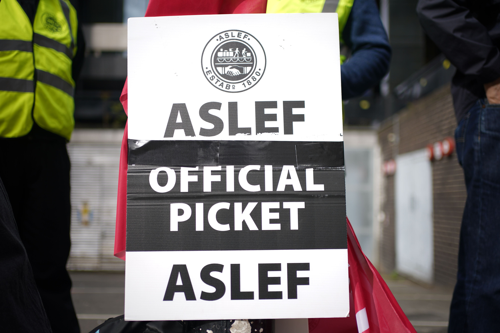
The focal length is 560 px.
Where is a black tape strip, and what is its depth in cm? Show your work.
Location: (235, 153)
Edges: (128, 153), (343, 154)
Size in the image = √((343 − 128)² + (154 − 153)²) = 215 px
Real size ≈ 42.4 cm
Distance = focal length × real size ÷ size in the image = 560 × 42.4 ÷ 215 = 110.4 cm
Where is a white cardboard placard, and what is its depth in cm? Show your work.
Location: (177, 108)
Edges: (235, 15), (237, 317)
Size in the image = √((237 − 235)² + (317 − 15)²) = 302 px
Real size ≈ 60.3 cm
Distance = focal length × real size ÷ size in the image = 560 × 60.3 ÷ 302 = 111.8 cm
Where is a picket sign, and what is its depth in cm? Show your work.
Location: (235, 167)
Edges: (235, 15), (237, 317)
Size in the image = √((237 − 235)² + (317 − 15)²) = 302 px
Real size ≈ 59.8 cm
Distance = focal length × real size ÷ size in the image = 560 × 59.8 ÷ 302 = 110.9 cm
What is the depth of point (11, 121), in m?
1.440
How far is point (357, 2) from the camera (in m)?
1.421
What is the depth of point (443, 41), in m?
1.424
